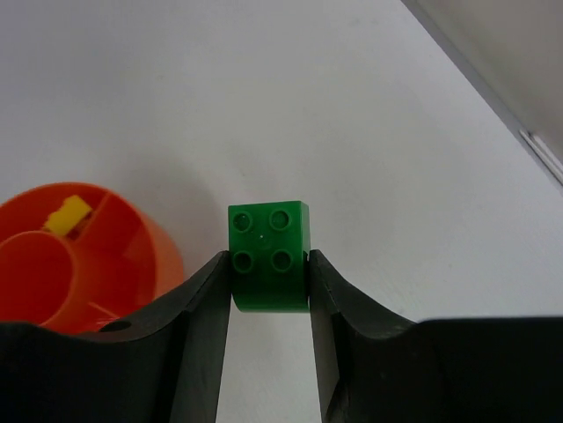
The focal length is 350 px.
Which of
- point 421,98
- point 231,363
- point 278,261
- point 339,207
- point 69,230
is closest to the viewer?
point 278,261

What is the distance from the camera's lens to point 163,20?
1.349 ft

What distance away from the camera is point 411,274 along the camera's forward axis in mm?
329

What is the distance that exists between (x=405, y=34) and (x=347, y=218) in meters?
0.236

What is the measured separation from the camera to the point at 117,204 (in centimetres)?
26.0

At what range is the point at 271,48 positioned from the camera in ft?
1.311

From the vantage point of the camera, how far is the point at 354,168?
1.177ft

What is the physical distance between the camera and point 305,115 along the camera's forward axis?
37.5cm

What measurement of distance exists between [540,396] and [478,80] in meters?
0.439

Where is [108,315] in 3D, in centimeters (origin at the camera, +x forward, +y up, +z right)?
(23.5, -6.9, -11.9)

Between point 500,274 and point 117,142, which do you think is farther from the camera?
point 117,142

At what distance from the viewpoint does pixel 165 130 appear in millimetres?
372

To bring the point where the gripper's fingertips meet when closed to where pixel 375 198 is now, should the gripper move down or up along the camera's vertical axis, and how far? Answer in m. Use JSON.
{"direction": "up", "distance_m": 0.035}

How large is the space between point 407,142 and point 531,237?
152 mm

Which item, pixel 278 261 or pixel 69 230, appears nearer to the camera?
pixel 278 261

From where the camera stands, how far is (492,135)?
0.368 meters

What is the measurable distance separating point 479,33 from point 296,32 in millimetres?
201

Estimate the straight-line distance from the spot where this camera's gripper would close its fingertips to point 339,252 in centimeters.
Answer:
19.7

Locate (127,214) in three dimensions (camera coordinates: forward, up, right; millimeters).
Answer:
(272, 0, -123)

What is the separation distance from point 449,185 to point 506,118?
10.6 centimetres

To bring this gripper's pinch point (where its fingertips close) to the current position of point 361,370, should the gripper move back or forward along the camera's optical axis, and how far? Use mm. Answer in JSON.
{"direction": "back", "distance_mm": 99}

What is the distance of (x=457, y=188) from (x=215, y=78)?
0.938ft

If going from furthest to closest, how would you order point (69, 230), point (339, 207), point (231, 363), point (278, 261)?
point (339, 207) > point (231, 363) > point (69, 230) > point (278, 261)

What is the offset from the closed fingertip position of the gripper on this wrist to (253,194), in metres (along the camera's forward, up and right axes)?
(0.203, 0.039, -0.025)

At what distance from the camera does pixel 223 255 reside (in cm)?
13.6

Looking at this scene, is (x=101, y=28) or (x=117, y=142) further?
(x=101, y=28)

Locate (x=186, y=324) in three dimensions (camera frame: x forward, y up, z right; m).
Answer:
(0.077, -0.025, -0.022)
